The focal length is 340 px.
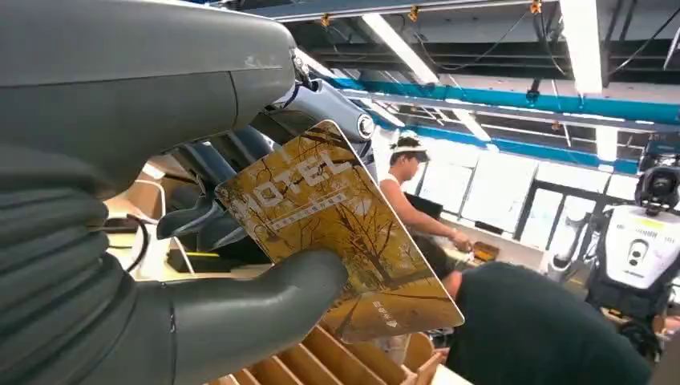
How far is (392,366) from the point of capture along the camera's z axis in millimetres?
267

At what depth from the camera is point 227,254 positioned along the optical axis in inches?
28.44

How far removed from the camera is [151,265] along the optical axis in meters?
0.493

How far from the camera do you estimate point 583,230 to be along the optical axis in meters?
1.632

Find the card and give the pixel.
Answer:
[337,232]
